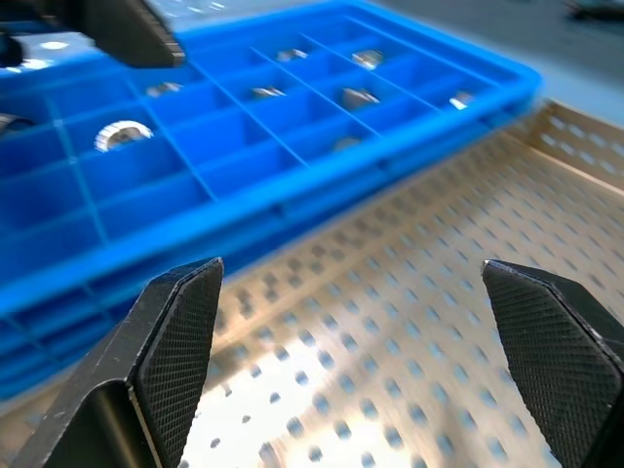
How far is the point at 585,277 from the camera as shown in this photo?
0.687 feet

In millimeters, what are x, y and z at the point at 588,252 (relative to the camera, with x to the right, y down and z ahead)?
(163, 9, 222)

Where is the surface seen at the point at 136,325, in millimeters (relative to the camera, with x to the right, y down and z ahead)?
(-30, 16, 67)

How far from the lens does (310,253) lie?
0.21 metres

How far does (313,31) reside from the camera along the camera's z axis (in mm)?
371

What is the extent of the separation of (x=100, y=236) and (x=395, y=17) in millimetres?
316

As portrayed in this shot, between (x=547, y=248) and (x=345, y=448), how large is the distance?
16.5 centimetres

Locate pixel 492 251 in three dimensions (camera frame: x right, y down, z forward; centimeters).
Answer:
(10.7, 0.9, 22.3)

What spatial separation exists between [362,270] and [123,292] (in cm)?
11.8

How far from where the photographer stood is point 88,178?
0.746 feet

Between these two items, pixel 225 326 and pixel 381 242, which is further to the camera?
pixel 381 242

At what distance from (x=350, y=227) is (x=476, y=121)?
0.348 ft

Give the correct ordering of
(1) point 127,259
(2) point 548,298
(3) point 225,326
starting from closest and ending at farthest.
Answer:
1. (2) point 548,298
2. (1) point 127,259
3. (3) point 225,326

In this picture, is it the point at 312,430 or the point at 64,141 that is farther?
the point at 64,141

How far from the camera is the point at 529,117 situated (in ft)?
0.89

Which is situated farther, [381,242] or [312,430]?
[381,242]

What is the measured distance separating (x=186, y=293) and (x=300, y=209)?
11.0 centimetres

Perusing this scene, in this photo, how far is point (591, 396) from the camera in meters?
0.06

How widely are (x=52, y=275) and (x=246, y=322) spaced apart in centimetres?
8.6

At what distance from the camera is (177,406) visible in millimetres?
71

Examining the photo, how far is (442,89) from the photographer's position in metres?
0.29

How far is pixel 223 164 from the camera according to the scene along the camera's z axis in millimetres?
219

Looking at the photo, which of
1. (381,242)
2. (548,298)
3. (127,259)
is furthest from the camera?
(381,242)
